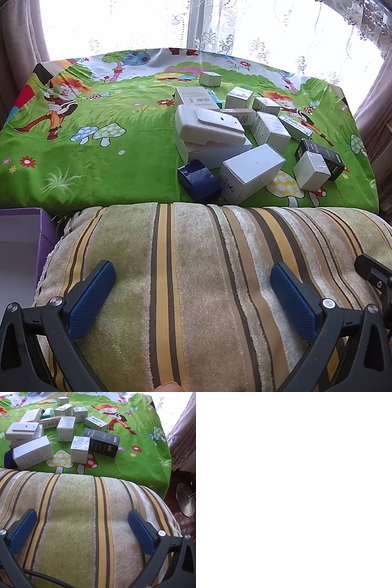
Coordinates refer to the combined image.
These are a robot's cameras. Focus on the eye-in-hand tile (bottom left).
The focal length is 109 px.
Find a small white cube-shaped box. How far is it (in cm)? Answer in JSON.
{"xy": [80, 449], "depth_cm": 19.5}
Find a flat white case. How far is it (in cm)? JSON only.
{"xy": [21, 429], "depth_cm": 21.1}
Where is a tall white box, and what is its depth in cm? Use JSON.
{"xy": [65, 428], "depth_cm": 23.6}
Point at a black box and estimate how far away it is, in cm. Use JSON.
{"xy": [102, 442], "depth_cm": 21.9}
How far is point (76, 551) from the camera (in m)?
0.080
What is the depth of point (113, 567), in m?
0.067
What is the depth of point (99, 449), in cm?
23.7
